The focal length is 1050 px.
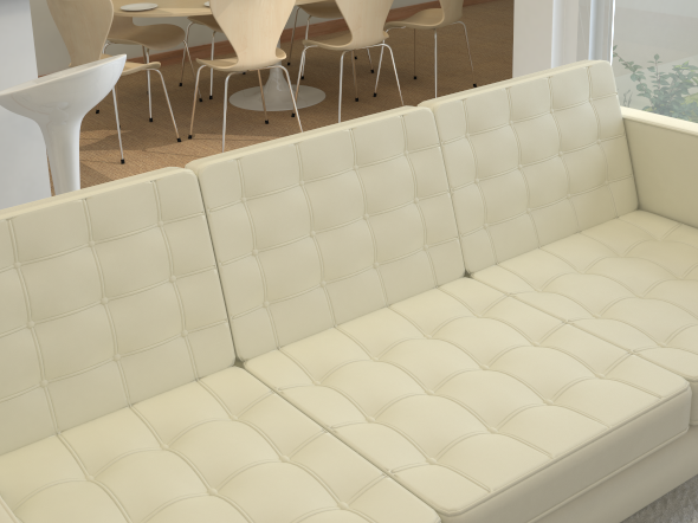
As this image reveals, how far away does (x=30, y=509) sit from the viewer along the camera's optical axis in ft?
6.93

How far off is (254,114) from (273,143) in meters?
3.64

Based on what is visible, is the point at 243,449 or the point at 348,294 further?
the point at 348,294

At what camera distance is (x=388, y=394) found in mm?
2496

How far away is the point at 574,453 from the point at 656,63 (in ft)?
10.7

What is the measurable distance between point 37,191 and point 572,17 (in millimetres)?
2908

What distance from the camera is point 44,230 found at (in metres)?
2.29

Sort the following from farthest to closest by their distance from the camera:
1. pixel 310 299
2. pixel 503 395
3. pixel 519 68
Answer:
pixel 519 68 → pixel 310 299 → pixel 503 395

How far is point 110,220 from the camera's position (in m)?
2.39

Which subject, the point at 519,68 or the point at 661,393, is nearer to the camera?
the point at 661,393

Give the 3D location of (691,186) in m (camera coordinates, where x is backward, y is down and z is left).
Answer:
(-3.33, -0.24, -1.05)

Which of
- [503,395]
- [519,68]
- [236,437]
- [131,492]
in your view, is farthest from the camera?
[519,68]

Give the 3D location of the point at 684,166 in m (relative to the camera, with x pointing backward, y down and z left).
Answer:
(-3.33, -0.30, -1.03)

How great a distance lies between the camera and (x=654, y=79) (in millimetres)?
5129

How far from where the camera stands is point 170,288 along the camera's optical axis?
2.50 meters

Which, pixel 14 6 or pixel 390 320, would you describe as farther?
pixel 14 6

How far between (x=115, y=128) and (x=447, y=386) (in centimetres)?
400

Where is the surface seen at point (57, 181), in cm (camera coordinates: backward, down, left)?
(-343, -26, 97)

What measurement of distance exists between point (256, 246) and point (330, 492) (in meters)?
0.70

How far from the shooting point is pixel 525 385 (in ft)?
8.35

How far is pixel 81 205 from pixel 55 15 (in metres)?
3.39

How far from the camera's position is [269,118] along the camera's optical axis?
6.16 m

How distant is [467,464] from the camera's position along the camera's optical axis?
226cm
